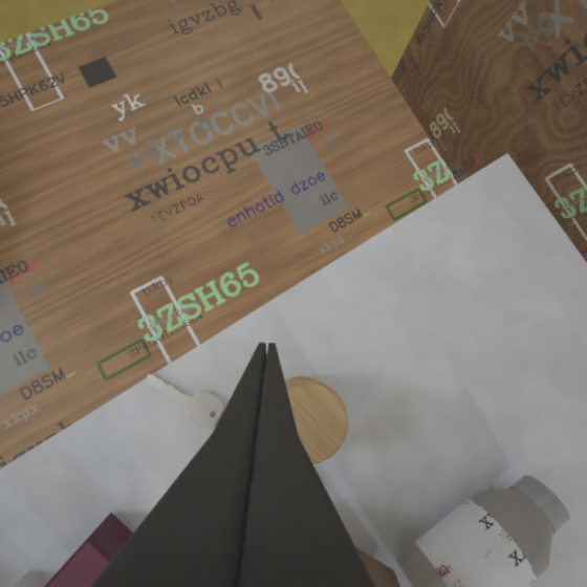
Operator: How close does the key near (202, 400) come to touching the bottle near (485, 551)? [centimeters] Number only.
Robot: 13.9
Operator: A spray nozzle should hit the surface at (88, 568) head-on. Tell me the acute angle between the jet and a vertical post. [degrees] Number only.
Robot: 0
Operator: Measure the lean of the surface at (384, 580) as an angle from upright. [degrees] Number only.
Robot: 0
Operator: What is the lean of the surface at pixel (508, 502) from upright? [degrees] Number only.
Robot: 23
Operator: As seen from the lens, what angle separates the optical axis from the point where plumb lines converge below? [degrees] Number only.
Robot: 11
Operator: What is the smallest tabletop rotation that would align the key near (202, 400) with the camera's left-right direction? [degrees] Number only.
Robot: 30
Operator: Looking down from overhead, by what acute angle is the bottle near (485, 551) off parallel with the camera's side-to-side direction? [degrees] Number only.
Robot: 32
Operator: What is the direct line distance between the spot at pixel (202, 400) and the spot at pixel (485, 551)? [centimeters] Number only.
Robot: 18.5
